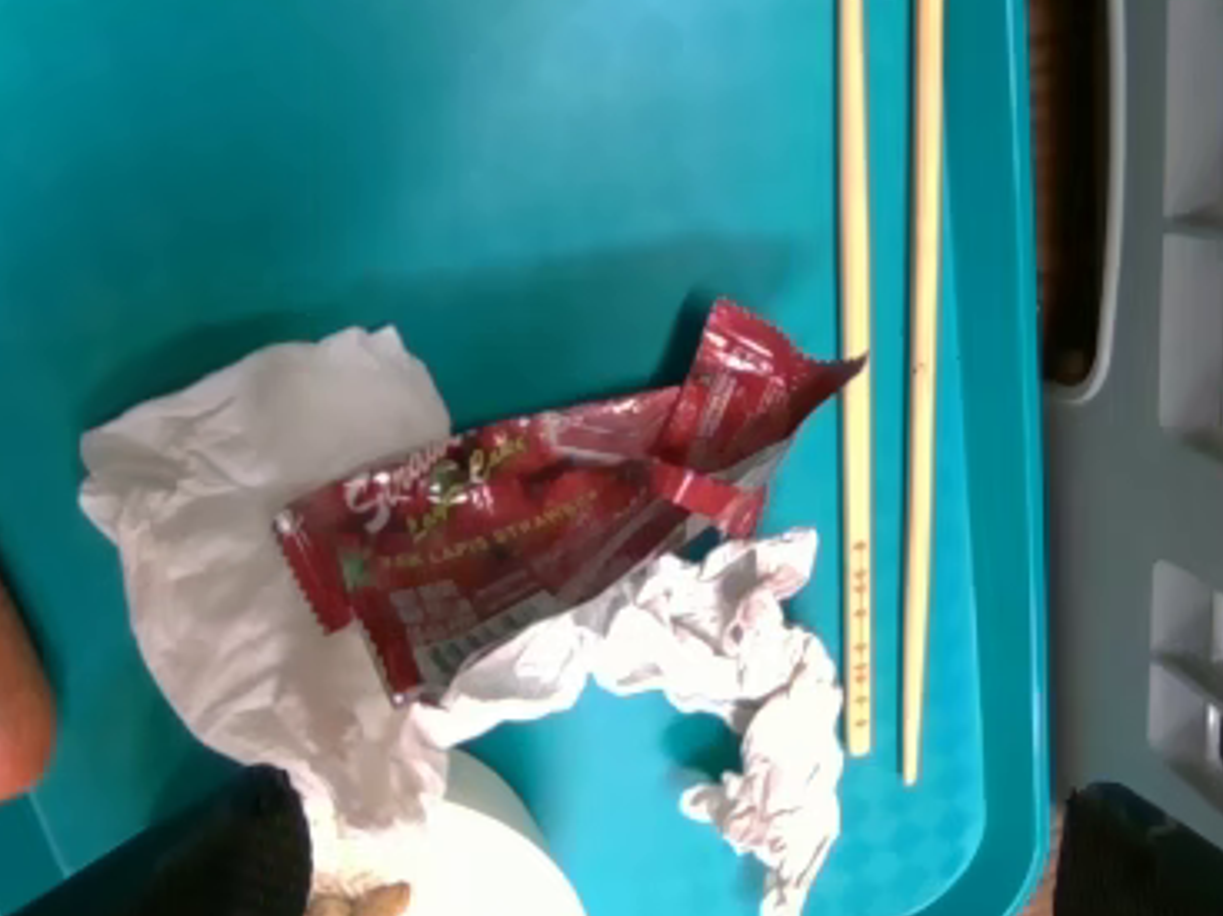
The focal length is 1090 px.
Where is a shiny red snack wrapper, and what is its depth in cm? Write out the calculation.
Location: (471, 537)
Edges: (321, 621), (837, 363)
Apparent size = √((837 − 321)² + (621 − 363)²) = 577 px
Real size ≈ 13.2 cm
Depth = focal length × real size ÷ apparent size = 1090 × 13.2 ÷ 577 = 24.9 cm
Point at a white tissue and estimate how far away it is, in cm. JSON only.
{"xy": [318, 408], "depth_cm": 25.6}
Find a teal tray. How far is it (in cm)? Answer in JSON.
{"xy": [174, 101], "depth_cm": 24.0}
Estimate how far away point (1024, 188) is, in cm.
27.5
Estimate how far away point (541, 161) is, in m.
0.261
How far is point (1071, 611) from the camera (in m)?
0.321
